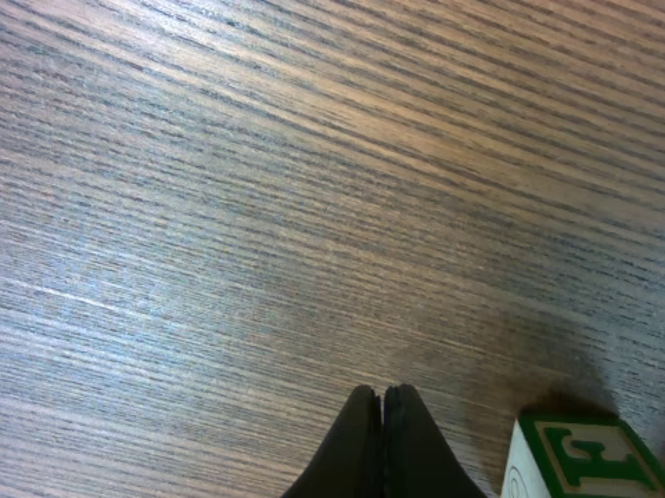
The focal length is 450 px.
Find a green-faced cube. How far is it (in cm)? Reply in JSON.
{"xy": [578, 457], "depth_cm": 10.3}
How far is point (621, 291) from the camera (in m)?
0.107
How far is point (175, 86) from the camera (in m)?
0.095
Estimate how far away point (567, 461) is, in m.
0.102
